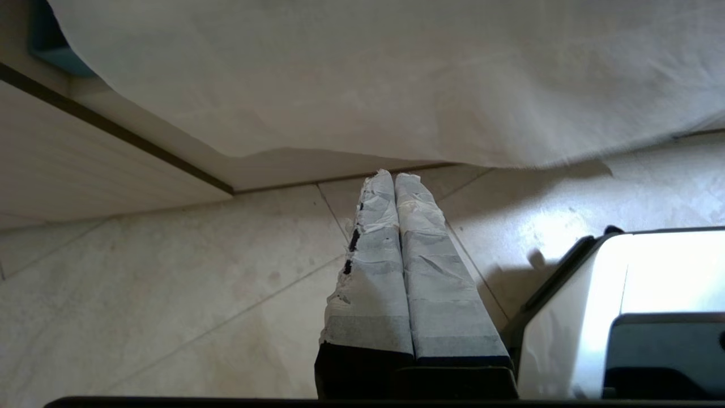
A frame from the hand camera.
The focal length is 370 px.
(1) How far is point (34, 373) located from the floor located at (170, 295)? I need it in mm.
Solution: 347
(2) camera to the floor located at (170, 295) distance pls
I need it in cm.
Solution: 77.6
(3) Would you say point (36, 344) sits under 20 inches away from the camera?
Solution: no
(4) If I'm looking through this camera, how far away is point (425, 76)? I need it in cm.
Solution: 32.2
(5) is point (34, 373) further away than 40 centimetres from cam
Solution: yes
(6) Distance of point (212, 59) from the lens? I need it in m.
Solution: 0.324
